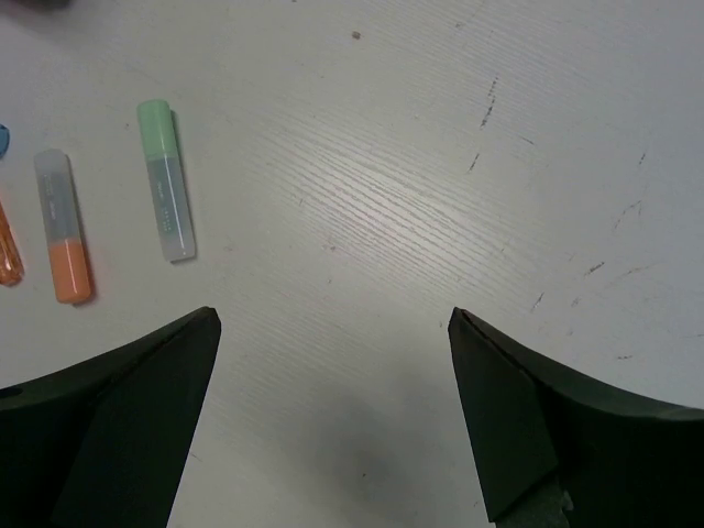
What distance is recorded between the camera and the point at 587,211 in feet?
0.944

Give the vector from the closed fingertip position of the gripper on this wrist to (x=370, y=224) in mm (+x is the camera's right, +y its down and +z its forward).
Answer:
(19, -49, 155)

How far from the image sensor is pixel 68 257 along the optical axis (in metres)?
0.312

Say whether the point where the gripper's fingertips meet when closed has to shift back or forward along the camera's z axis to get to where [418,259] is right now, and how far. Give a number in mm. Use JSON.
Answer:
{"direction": "forward", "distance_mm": 149}

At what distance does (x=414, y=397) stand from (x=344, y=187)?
0.505 ft

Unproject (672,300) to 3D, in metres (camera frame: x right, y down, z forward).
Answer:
(0.209, 0.020, 0.278)

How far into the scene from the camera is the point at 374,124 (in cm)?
30.8

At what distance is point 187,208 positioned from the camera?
0.315 meters

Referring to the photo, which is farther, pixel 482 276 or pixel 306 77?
pixel 306 77

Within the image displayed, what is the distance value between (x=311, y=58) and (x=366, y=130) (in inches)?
2.74

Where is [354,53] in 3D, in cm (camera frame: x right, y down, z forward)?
(0.2, -15.9, 31.4)

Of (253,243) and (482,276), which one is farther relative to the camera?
(253,243)

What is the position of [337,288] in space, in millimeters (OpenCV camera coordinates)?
(-11, 13, 304)

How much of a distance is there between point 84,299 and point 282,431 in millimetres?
182

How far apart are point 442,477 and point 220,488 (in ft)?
0.514

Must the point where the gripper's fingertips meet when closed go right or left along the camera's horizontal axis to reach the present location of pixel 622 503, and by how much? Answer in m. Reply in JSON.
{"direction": "right", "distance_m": 0.045}

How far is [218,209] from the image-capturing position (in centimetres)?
31.8

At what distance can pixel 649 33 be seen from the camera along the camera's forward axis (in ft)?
0.955

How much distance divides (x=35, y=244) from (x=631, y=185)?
44.0cm

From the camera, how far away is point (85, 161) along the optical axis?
333 mm

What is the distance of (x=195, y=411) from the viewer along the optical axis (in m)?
0.128

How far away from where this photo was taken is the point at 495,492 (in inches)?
4.17

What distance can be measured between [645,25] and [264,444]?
392mm

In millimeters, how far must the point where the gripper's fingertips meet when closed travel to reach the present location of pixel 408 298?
155

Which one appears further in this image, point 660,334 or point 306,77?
point 306,77
